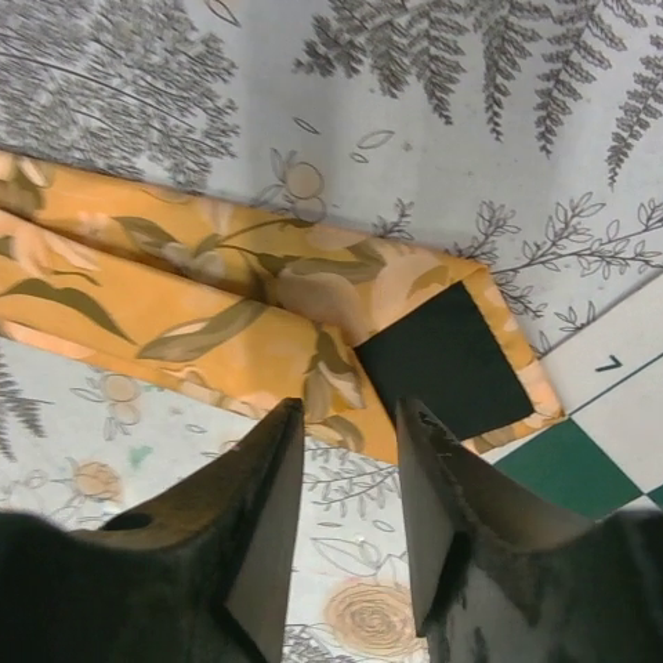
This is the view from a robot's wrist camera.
Measure the width of the black label from the image. (in centimeters)
3.9

Looking at this photo, what's the depth of the black label (centimeters)?
17.2

